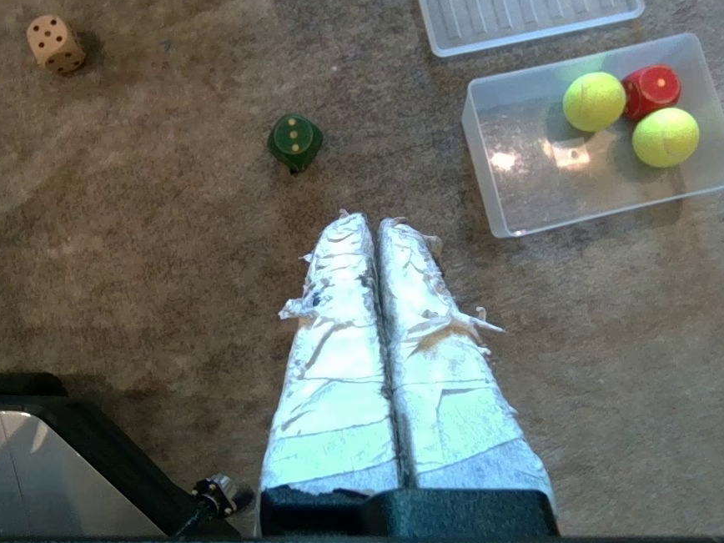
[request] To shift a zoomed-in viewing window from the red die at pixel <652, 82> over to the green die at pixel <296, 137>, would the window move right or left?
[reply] left
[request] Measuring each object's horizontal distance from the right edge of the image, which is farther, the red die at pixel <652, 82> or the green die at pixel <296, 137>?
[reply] the green die
